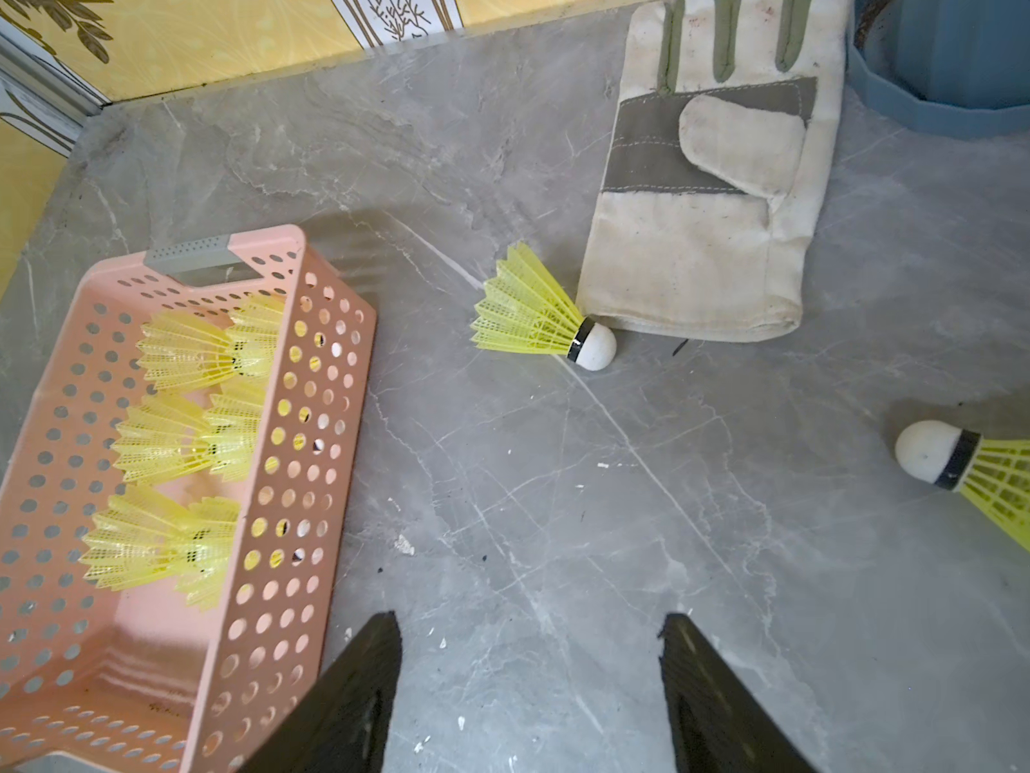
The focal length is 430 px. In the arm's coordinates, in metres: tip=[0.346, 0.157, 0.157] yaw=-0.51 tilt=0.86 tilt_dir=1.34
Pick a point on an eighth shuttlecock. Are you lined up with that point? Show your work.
Eighth shuttlecock: at (1025, 487)
Spot straight below the gripper: (610, 592)
Gap right in the picture ≈ 0.168 m
Gap up in the picture ≈ 0.040 m
Picture right, in the arm's axes = (cos(yaw), sin(yaw)) = (cos(-0.51), sin(-0.51)) = (0.873, -0.488)
Picture up, in the arm's axes = (-sin(yaw), cos(yaw)) = (0.488, 0.873)
Move = gap right × picture right + gap up × picture up = 0.168 × (0.873, -0.488) + 0.040 × (0.488, 0.873) = (0.166, -0.047) m
New position = tip + move = (0.346, 0.157) + (0.166, -0.047) = (0.512, 0.110) m
Length of the move = √(0.166² + (-0.047)²) = 0.173 m
Lined up (within 0.02 m)? 0.173 ≥ 0.02, so no
